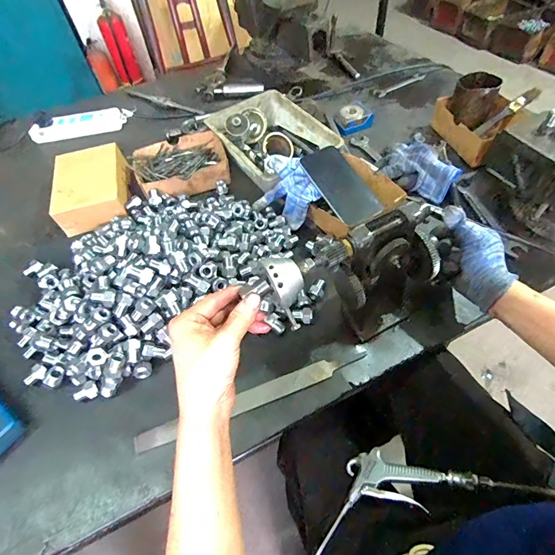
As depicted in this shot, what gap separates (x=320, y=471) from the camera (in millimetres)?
551

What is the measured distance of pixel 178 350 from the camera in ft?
1.00

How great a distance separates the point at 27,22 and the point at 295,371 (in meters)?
2.27

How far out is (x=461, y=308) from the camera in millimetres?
510

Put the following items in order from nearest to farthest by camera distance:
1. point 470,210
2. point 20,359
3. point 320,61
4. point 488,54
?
point 20,359
point 470,210
point 320,61
point 488,54

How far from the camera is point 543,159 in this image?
523 millimetres

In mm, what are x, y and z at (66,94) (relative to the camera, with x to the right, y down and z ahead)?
(-1175, -1018, 1989)

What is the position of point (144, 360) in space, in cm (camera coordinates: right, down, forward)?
(-17.4, 10.8, 46.7)

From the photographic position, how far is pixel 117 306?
0.46 m

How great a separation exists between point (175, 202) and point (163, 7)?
4.557 feet

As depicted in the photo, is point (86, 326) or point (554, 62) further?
point (554, 62)

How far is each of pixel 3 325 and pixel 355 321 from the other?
1.701ft

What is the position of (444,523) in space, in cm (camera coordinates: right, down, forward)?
(20.6, 30.3, 44.0)

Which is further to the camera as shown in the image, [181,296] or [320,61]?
[320,61]

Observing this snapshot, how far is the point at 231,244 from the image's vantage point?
20.89 inches

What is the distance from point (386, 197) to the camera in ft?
1.98

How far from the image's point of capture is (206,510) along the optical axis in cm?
26.0

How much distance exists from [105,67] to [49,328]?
6.906 feet

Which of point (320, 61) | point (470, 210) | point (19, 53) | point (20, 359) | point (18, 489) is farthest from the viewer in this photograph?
point (19, 53)

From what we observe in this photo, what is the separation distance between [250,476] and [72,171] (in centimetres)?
85.0

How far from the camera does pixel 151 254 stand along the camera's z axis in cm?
48.8

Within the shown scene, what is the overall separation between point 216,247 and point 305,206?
165 millimetres

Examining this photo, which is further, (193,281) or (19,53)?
(19,53)
